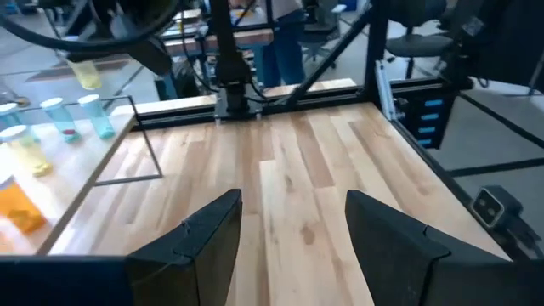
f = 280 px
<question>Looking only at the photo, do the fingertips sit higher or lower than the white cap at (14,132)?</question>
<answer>Lower</answer>
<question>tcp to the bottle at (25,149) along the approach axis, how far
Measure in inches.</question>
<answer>8.5 in</answer>
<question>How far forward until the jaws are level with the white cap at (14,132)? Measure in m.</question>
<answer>0.213 m</answer>
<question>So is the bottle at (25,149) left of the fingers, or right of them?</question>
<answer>Left</answer>
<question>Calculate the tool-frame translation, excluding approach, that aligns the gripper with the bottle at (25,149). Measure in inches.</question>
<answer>Left by 12.3 in, then down by 2.0 in</answer>
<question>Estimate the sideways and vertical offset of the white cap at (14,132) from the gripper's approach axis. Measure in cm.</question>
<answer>Left by 31.6 cm, then down by 2.8 cm</answer>
